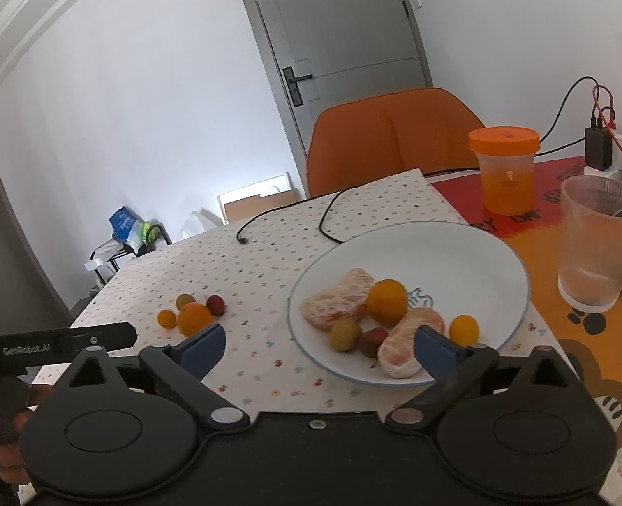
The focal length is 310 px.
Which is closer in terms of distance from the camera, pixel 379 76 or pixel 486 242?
pixel 486 242

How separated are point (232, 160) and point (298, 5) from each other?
0.973 m

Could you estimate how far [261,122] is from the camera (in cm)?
158.1

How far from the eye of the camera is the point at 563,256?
0.635 feet

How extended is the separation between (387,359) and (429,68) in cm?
169.4

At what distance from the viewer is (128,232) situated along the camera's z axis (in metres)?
1.708

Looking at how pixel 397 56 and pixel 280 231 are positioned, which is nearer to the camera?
pixel 280 231

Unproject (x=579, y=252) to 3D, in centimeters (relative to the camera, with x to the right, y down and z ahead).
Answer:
(20.2, 0.0, 16.5)

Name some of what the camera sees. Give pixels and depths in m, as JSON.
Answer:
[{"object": "plate", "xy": [473, 245], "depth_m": 0.262}]

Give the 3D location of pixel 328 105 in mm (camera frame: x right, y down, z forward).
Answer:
(91, -790, 1513)

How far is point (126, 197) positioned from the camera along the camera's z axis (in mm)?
1789

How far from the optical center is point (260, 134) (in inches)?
63.55

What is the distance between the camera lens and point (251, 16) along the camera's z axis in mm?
1258

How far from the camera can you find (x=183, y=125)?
5.173 feet

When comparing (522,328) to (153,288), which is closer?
(522,328)

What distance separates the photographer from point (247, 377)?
0.809 feet

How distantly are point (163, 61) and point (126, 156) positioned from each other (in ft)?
2.128

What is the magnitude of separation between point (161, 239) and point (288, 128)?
1.098 metres
